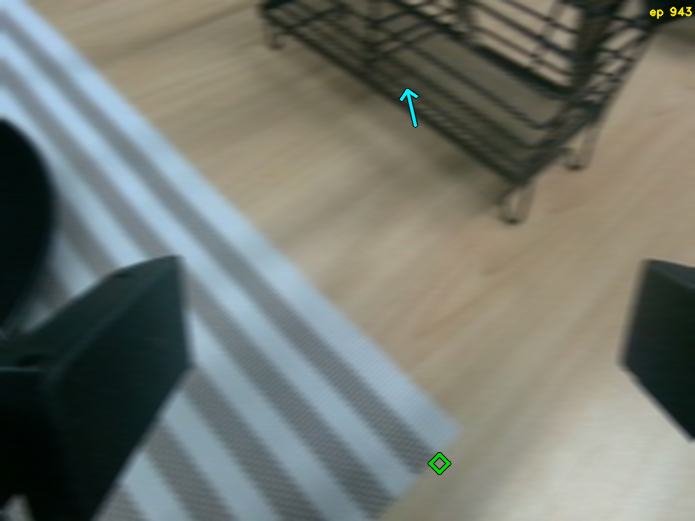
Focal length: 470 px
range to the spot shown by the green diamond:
7 inches.
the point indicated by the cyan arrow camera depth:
12 inches.
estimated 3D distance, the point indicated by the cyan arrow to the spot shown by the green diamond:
9 inches.
